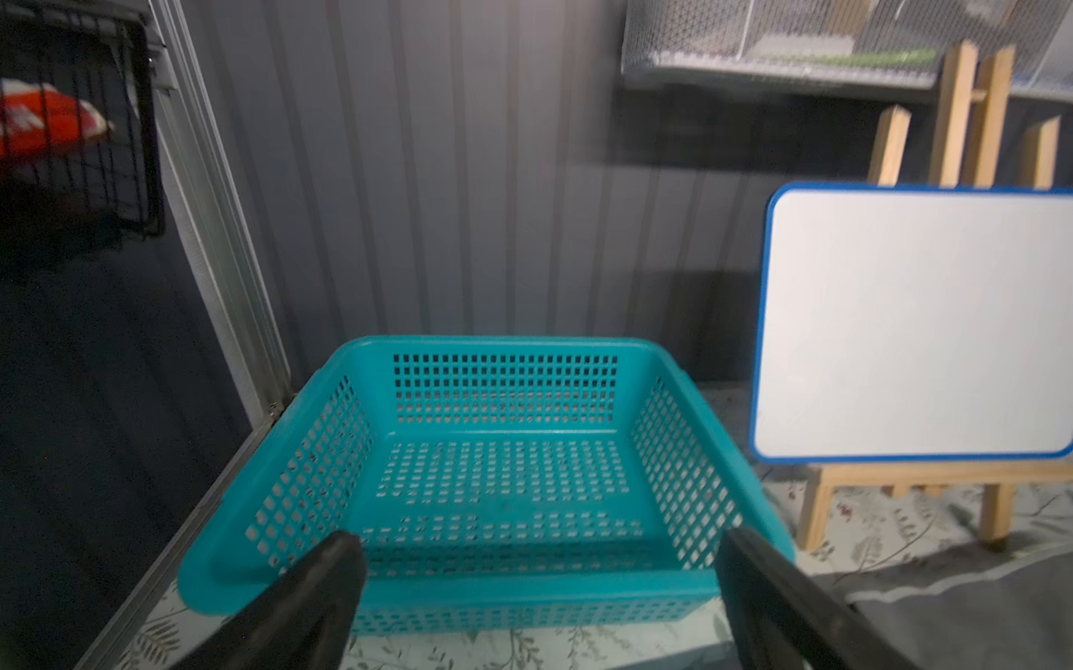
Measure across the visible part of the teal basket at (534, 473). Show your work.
True size ≈ 35.1 cm
Edges: (229, 488), (755, 479)
Apparent size = sqrt((755 - 229)^2 + (488 - 479)^2) = 526 px
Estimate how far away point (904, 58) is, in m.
0.302
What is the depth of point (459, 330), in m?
0.512
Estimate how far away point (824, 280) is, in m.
0.287
